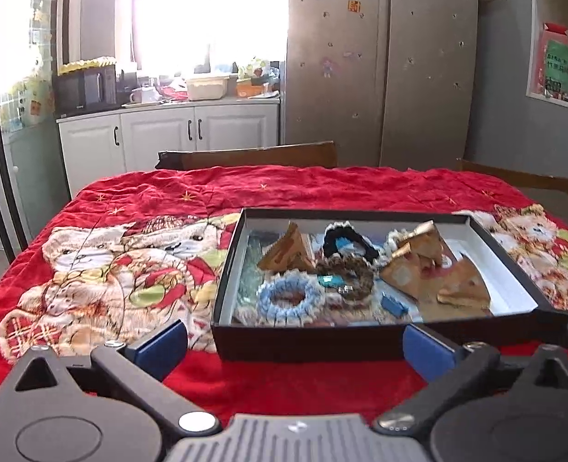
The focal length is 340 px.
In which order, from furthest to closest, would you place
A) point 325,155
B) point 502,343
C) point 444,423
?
point 325,155
point 502,343
point 444,423

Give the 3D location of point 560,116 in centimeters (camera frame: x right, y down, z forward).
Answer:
(103.4, -44.5, 92.3)

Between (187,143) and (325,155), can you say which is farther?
(187,143)

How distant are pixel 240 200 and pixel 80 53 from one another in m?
2.197

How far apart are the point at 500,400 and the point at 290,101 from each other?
147.8cm

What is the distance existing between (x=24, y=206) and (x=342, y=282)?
2052mm

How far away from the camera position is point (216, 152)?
0.868 metres

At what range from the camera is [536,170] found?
1.100 metres

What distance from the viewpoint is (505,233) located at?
1.542 ft

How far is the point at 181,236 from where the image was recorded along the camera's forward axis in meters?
0.448

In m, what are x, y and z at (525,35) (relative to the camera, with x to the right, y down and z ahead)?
(1.020, -0.857, 1.015)

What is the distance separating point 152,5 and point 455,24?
1.876 meters

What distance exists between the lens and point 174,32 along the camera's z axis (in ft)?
6.342

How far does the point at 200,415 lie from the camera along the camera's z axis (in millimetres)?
61

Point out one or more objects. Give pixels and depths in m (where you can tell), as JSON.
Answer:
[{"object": "brown braided ring", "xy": [349, 270]}, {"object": "red cloth", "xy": [142, 206], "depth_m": 0.529}, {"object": "black shallow box", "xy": [312, 351], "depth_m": 0.259}, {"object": "black scrunchie", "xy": [347, 241], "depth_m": 0.401}, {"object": "light-blue braided ring", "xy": [289, 296]}]

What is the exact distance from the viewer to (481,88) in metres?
1.384

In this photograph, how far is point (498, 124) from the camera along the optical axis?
130.6 centimetres

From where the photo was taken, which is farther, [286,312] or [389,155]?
[389,155]
